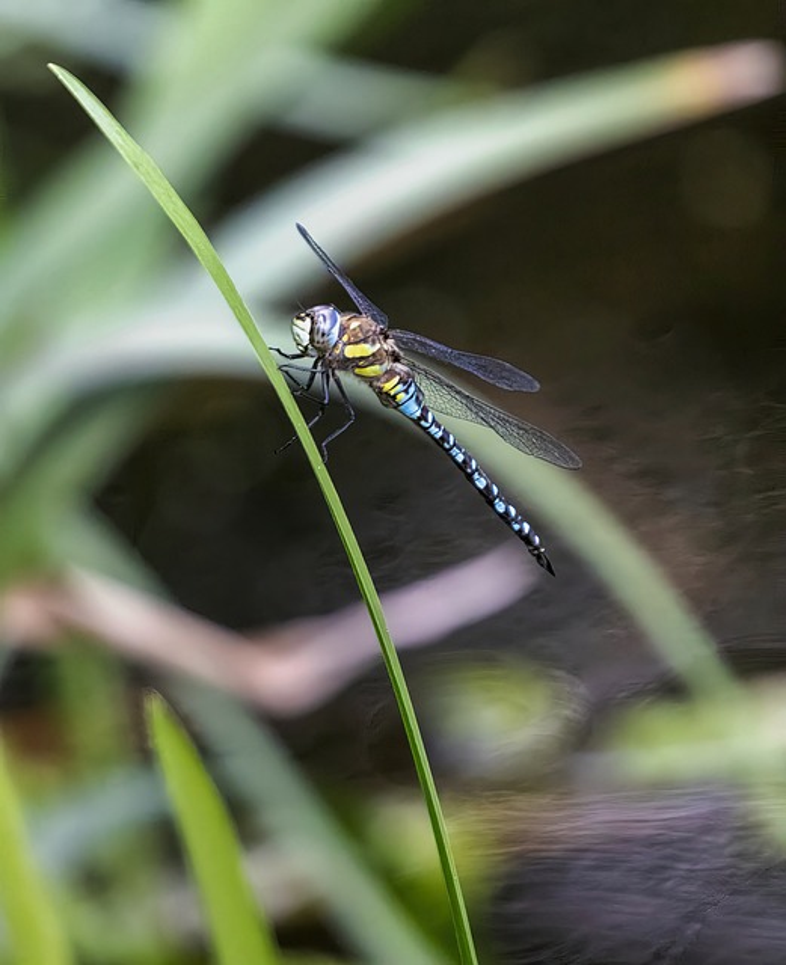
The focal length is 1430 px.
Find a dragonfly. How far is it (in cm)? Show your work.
Location: (415, 388)
Opposite edges: (307, 309), (578, 466)
Span in the image = sqrt((578 - 307)**2 + (466 - 309)**2) = 313 px
Real span ~ 5.6 cm
Depth = focal length * real span / span in the image = 1430 * 5.6 / 313 = 25.6 cm
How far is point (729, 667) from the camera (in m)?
0.272
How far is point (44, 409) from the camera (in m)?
0.269
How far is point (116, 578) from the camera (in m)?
0.290
